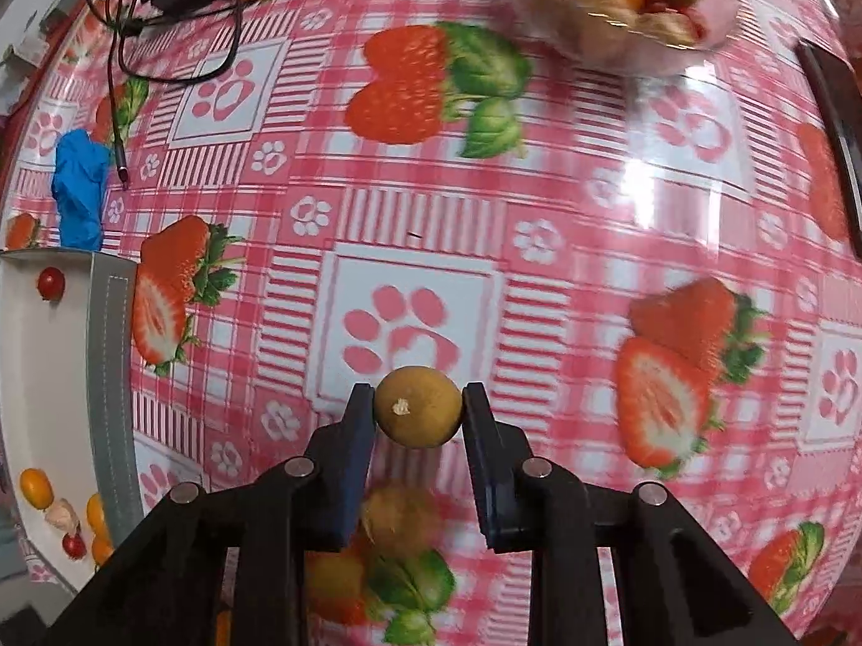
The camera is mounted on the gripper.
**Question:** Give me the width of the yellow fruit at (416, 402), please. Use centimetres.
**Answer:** Approx. 2.6 cm

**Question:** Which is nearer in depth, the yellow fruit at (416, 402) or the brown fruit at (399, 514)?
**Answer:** The yellow fruit

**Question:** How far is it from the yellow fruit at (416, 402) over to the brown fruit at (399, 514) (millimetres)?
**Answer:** Approx. 83 mm

